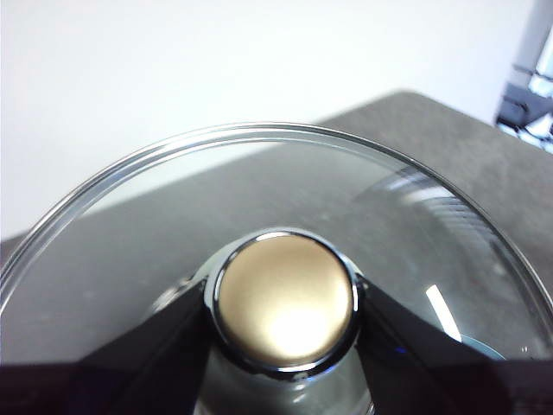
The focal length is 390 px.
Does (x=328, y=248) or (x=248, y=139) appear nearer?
(x=328, y=248)

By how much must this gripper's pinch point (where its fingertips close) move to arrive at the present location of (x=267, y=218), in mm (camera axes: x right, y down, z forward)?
(-29, -8, 597)

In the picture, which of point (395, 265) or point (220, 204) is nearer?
point (395, 265)

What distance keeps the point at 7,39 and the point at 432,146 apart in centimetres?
82.8

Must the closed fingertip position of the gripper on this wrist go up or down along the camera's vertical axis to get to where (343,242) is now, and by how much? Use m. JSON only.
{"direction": "down", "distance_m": 0.031}

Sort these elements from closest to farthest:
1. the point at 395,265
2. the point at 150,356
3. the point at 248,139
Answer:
the point at 150,356 → the point at 248,139 → the point at 395,265

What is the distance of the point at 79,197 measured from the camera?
0.566 ft

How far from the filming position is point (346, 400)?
4.86 inches

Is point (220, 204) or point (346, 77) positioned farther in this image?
point (346, 77)

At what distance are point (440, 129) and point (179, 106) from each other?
633 mm

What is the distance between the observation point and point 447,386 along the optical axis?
0.07 meters

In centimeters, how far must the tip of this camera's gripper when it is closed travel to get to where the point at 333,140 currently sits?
9.6

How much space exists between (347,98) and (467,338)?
69.3 cm

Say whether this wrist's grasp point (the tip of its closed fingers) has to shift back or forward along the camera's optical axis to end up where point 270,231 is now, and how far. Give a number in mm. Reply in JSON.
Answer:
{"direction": "back", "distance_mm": 18}

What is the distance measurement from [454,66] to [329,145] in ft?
4.11

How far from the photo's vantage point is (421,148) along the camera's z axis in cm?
91.6

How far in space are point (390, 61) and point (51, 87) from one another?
817mm

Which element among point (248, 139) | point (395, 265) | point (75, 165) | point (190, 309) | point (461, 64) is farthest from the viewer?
point (461, 64)

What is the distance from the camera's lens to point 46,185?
0.68 meters

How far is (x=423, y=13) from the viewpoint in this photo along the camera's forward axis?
103.1 cm

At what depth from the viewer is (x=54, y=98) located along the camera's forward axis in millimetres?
612

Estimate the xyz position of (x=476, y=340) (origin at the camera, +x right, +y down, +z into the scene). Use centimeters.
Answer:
(25.8, 17.6, 52.6)

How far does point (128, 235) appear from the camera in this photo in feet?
2.29

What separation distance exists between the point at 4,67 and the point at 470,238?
63.8cm

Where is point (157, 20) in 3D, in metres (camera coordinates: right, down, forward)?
(-0.204, -0.306, 0.642)

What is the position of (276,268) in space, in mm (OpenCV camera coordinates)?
(-2, 16, 105)

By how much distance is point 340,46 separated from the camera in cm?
91.9
